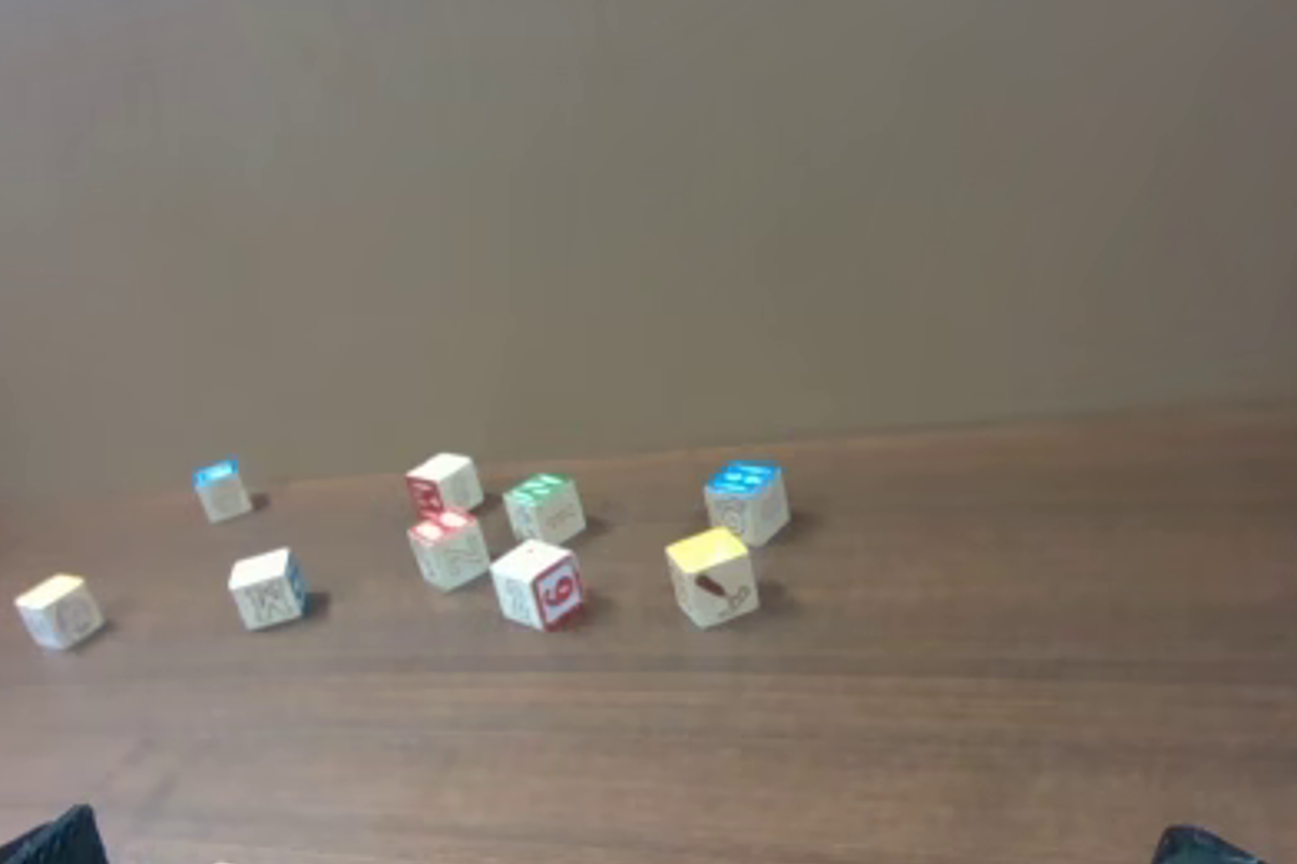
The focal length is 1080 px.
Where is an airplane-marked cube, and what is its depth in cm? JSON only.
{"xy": [713, 564], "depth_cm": 46.6}
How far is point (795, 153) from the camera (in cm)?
57.3
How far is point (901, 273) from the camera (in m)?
0.585
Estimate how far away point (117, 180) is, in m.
0.707
